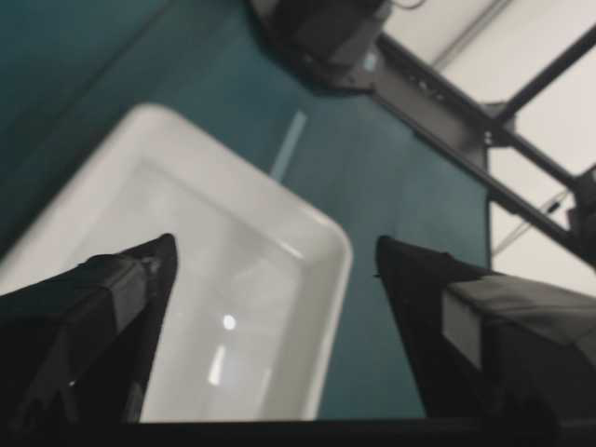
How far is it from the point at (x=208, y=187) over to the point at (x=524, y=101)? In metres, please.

0.595 m or so.

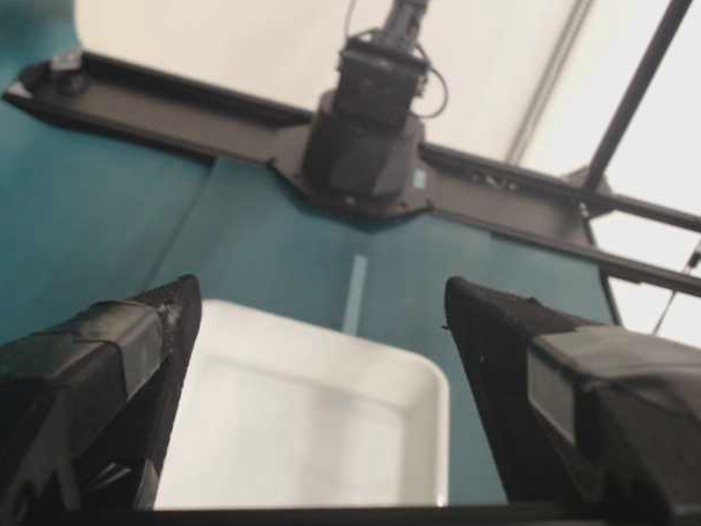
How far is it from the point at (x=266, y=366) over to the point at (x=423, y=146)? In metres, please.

0.494 m or so.

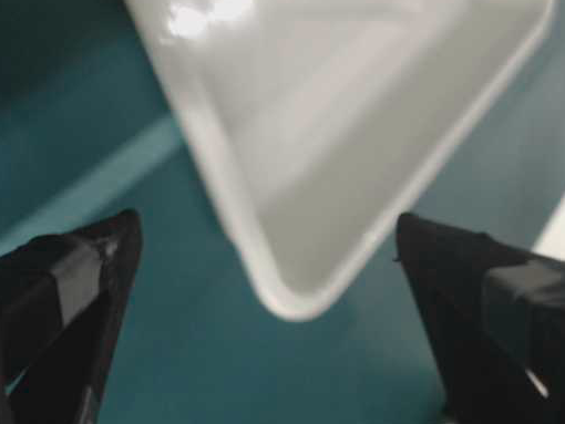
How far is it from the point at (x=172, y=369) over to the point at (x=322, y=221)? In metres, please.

0.088 m or so.

